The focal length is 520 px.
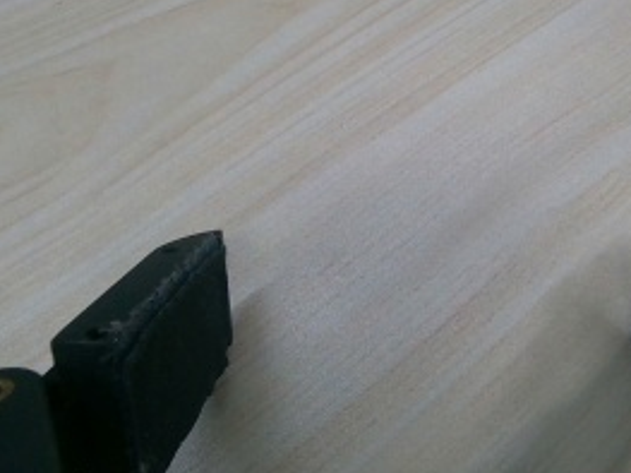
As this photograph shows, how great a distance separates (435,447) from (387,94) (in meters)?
0.087

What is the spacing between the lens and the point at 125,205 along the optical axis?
0.430ft

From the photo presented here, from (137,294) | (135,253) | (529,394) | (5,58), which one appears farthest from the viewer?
(5,58)

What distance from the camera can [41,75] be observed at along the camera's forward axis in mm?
153

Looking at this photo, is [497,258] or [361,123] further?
[361,123]

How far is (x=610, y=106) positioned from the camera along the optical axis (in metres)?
0.125

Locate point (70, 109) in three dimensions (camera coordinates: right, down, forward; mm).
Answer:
(-63, -34, 147)

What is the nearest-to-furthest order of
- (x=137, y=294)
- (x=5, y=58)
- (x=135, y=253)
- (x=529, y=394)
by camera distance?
(x=137, y=294)
(x=529, y=394)
(x=135, y=253)
(x=5, y=58)

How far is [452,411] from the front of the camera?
10.0cm

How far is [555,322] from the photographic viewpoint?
10.4cm

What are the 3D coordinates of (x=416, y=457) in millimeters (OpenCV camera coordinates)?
(19, 42, 98)

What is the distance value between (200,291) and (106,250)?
54mm

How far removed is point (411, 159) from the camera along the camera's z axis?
0.126m

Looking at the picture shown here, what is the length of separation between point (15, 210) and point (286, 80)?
73mm

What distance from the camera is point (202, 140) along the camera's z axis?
13.7 cm

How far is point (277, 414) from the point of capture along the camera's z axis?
0.345 feet

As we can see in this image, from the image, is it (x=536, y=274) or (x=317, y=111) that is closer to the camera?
(x=536, y=274)

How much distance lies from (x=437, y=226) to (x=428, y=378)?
34 millimetres

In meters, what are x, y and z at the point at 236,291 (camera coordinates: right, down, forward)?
(-0.017, 0.012, 0.118)

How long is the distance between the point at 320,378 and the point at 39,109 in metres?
0.104

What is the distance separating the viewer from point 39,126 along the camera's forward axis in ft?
0.477

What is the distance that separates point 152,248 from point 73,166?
0.033 meters

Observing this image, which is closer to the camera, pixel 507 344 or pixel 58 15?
pixel 507 344
